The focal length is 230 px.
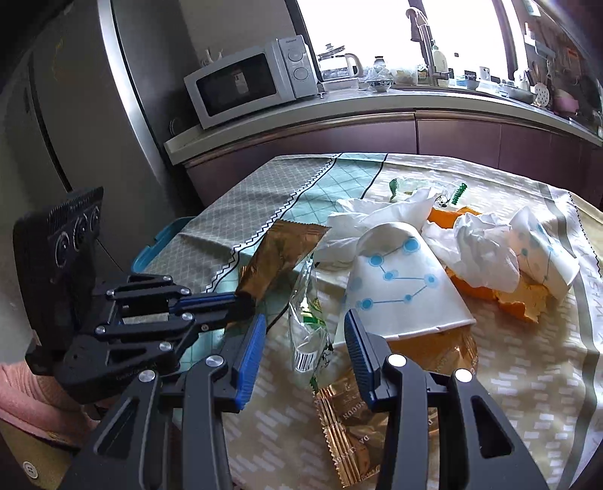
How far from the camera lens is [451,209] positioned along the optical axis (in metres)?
0.221

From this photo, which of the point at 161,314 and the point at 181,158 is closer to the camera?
the point at 161,314

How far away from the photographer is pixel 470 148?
52.5cm

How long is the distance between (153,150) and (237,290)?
0.663 meters

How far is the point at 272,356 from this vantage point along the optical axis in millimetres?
157

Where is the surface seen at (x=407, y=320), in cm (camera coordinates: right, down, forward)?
(5.6, 3.2, 11.3)

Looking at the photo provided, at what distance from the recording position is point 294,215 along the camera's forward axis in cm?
28.1

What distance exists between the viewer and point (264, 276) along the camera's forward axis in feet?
0.502

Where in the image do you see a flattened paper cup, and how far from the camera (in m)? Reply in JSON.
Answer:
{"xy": [403, 287], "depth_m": 0.125}

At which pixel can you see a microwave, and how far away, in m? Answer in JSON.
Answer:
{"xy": [245, 87], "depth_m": 0.613}

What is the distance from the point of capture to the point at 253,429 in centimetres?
11.9

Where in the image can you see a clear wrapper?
(307, 332)

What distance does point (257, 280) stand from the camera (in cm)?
15.5

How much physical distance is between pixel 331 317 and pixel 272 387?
0.067 meters

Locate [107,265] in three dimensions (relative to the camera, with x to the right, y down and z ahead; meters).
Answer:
(-0.962, 0.020, 0.840)

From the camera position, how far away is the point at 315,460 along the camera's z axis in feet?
0.322

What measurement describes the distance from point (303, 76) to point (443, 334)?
0.825 metres

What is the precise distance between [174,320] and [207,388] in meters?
0.077

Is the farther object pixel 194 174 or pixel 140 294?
pixel 194 174

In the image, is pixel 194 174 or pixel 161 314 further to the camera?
pixel 194 174
